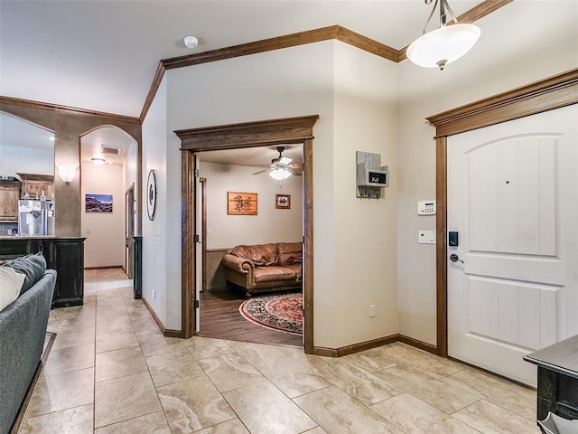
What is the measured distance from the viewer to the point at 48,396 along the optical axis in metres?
2.29

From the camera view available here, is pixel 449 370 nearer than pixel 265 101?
Yes

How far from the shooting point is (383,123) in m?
3.25

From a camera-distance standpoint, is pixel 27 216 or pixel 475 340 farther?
pixel 27 216

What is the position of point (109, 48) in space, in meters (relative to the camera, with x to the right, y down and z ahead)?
(-1.87, -1.76, 3.37)

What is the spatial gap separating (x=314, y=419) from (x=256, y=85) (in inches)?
114

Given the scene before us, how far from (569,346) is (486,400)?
1268 mm

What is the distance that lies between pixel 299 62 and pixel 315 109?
1.63 ft

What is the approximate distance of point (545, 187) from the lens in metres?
2.30

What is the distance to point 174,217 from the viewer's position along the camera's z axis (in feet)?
11.6

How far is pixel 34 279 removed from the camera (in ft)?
7.88

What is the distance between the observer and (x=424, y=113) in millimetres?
3100

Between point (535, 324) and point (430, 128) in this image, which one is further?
point (430, 128)

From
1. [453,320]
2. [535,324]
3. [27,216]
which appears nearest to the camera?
[535,324]

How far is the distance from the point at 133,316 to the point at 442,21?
4.53 metres

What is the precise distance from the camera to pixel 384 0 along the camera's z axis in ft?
8.50

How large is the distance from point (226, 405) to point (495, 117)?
295 centimetres

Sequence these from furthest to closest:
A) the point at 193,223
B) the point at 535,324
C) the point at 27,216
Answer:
the point at 27,216, the point at 193,223, the point at 535,324

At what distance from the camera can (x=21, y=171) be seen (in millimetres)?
7613

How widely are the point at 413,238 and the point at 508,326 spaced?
41.6 inches

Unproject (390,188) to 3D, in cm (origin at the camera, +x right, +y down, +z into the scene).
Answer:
(104, -29, 330)

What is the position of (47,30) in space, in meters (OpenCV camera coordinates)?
(-2.30, -1.78, 3.07)

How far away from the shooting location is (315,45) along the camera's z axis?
9.89 feet
